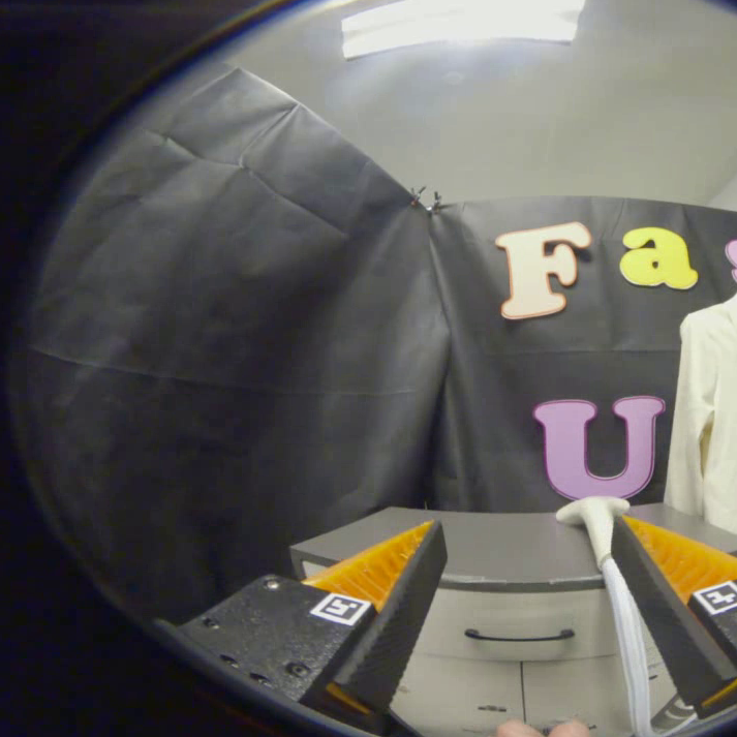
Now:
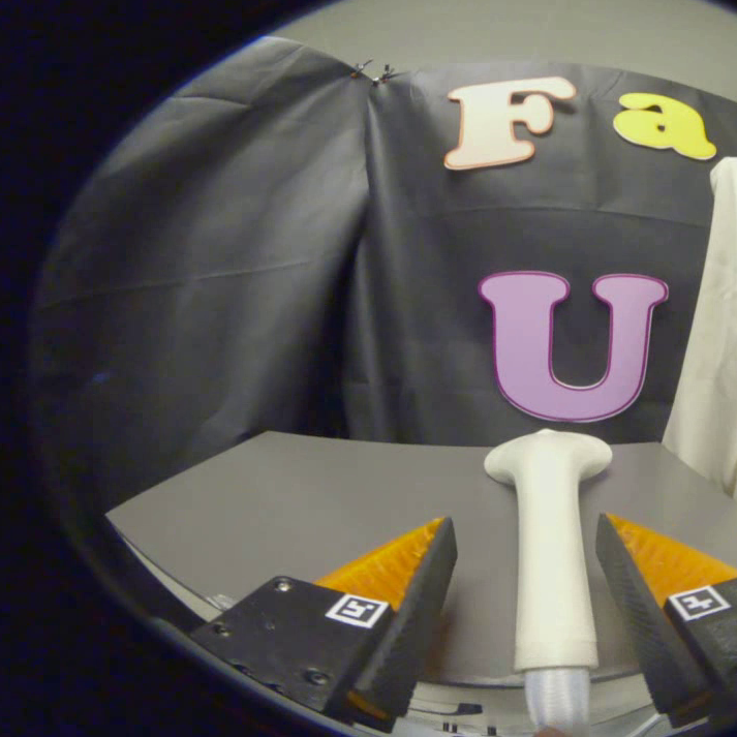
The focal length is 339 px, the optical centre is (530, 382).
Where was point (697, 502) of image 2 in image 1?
[679, 525]
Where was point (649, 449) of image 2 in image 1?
[657, 506]
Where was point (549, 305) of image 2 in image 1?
[583, 423]
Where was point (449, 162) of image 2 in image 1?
[505, 312]
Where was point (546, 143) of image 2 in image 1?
[573, 293]
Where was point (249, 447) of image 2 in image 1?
[383, 514]
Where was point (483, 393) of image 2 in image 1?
[536, 486]
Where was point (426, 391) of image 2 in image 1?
[494, 485]
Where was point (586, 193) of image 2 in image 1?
[603, 336]
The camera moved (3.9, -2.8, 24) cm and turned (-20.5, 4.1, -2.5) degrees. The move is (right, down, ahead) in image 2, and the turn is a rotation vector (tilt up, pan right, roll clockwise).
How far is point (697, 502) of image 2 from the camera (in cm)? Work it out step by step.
In image 1: (679, 525)
Lens distortion: too large to triangulate
Depth ≈ 22.5 cm
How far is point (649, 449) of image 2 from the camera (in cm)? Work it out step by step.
In image 1: (657, 506)
Lens distortion: too large to triangulate
Depth ≈ 34.7 cm
